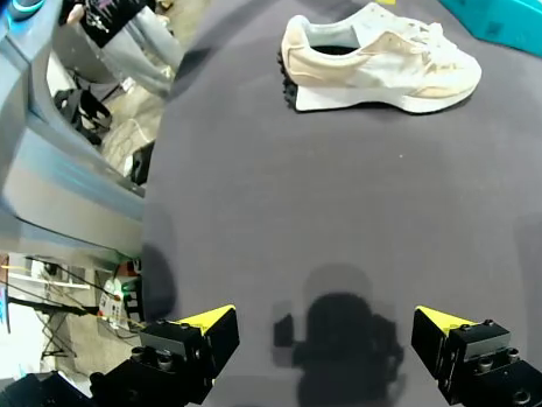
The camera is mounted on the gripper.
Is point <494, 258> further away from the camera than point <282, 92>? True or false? False.
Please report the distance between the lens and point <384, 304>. Approximately 8.4 inches.
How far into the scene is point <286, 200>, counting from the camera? Approximately 11.1 inches.
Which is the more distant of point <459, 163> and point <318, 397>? Point <459, 163>.
